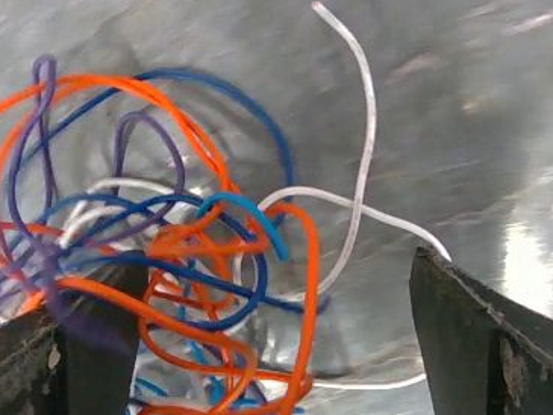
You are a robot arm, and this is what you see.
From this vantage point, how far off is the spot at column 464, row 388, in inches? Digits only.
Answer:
4.3
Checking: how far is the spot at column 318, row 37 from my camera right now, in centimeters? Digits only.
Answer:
14.8
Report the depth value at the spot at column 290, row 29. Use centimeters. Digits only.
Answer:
14.9
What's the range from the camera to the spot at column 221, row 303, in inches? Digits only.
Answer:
6.5
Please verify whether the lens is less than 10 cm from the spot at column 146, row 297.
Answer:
no
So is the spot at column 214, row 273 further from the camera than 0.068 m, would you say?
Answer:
yes
